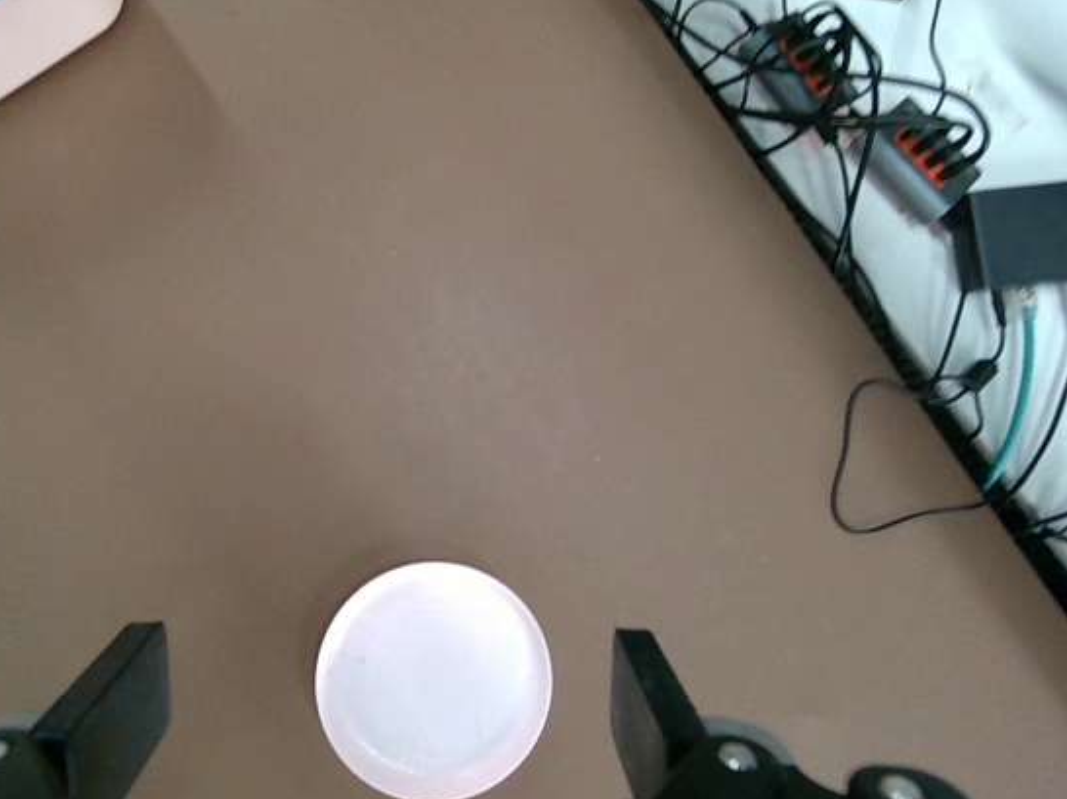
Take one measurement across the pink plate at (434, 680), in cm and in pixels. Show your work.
Real size ≈ 18.6 cm
Edges: (315, 682), (552, 682)
Size in pixels = 552 − 315 = 237 px
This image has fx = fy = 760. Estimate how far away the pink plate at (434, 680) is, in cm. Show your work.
Depth = focal length × real size ÷ size in pixels = 760 × 18.6 ÷ 237 = 59.6 cm
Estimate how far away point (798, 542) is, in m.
0.628
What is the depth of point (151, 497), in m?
0.615
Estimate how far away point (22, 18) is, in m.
0.559
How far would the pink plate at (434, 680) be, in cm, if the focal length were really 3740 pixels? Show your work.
Depth = focal length × real size ÷ size in pixels = 3740 × 18.6 ÷ 237 = 293.5 cm
